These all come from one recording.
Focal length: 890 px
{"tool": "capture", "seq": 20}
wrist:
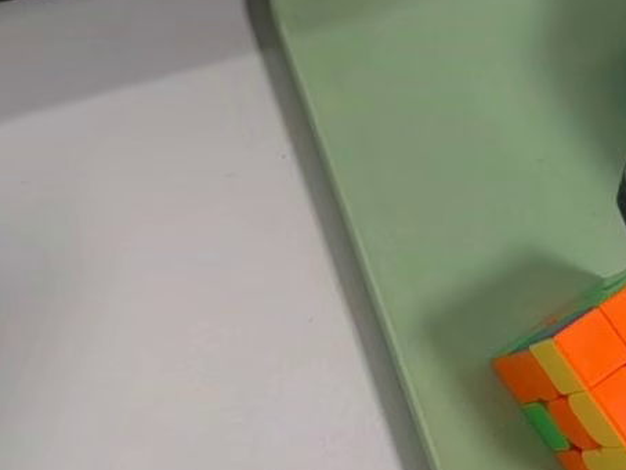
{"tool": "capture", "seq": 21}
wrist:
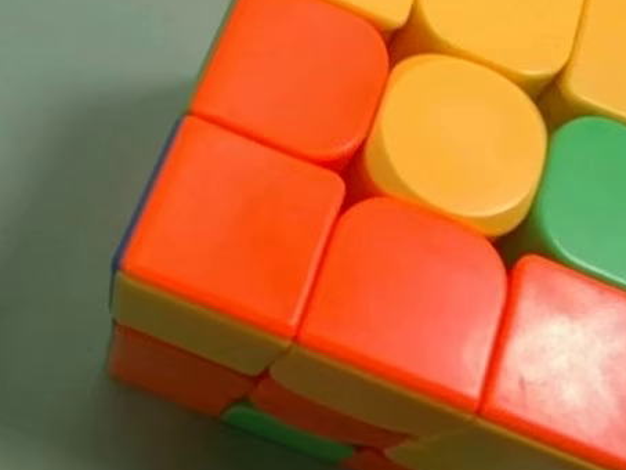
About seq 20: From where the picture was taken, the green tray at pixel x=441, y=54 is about 13.9 inches away.
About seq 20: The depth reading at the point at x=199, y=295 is 12.5 inches.
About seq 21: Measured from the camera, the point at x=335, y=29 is 3.7 inches away.
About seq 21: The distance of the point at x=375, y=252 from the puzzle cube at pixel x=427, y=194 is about 0.3 inches.
